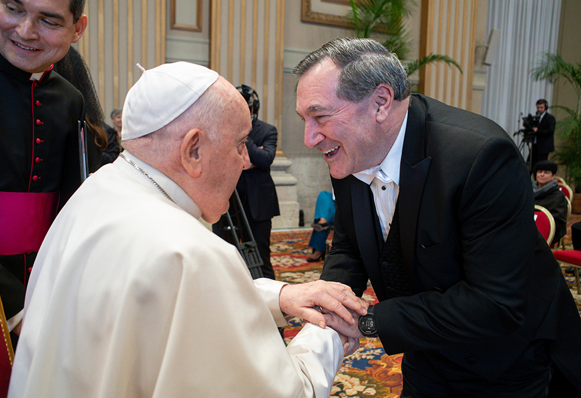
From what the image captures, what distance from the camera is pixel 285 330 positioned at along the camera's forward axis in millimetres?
3391

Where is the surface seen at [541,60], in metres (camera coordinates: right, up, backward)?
(6.43, 3.55, -11.83)

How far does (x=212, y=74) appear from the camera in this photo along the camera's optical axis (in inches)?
41.9

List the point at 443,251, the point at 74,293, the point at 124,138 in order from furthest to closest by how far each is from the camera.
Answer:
the point at 443,251
the point at 124,138
the point at 74,293

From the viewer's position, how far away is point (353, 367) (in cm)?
286

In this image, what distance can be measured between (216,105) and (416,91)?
809 cm

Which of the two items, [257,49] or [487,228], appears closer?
[487,228]

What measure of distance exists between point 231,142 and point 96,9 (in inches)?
256

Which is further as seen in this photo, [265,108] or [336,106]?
[265,108]

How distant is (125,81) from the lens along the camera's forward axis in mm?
6750

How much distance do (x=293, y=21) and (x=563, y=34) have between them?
330 inches

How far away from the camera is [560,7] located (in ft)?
39.4

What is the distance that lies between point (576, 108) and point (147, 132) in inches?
527

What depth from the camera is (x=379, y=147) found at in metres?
1.48

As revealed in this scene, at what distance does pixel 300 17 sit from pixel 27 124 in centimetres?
692

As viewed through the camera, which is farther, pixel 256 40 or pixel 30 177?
pixel 256 40

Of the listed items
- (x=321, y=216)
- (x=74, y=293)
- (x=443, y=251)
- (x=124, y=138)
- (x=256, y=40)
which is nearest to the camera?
(x=74, y=293)

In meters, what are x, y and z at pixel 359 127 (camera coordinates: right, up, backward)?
(0.22, 0.22, -1.45)

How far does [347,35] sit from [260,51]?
72.5 inches

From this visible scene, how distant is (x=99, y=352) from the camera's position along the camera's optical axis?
0.87 m

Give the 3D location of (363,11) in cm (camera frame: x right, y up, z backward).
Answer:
(119, 307, -756)

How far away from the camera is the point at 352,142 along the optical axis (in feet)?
4.84

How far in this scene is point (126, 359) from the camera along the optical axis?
841mm
